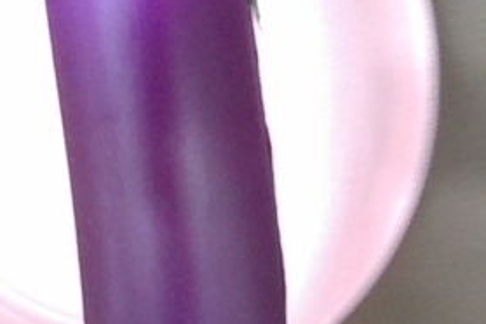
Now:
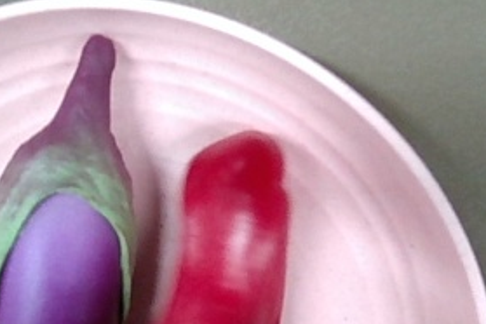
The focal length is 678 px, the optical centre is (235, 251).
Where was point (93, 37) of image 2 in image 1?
out of view
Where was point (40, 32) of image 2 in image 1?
out of view
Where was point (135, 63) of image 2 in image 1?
out of view
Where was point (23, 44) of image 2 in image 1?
out of view
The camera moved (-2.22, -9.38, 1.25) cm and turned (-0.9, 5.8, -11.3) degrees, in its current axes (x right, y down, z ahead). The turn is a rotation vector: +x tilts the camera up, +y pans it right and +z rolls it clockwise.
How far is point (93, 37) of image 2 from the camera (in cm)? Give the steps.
Same point in image 1: out of view, so can't triangulate
Estimated depth ≈ 16.6 cm
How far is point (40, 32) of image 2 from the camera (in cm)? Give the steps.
Same point in image 1: out of view, so can't triangulate
Estimated depth ≈ 16.6 cm
